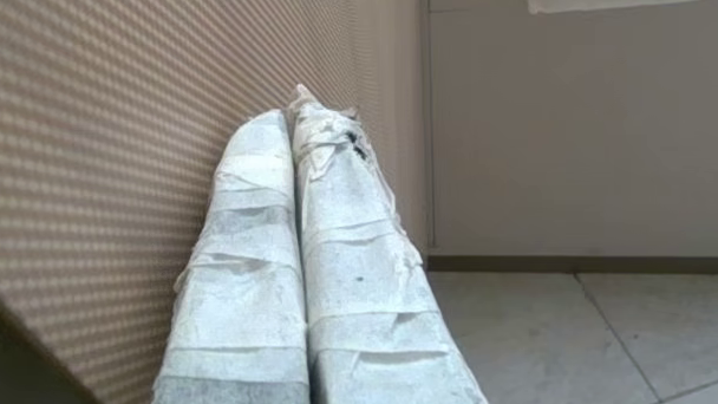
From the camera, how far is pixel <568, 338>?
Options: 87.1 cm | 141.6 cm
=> 87.1 cm
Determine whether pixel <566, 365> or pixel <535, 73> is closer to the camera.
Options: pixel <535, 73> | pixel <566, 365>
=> pixel <535, 73>
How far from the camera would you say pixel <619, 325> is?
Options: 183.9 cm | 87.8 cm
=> 87.8 cm
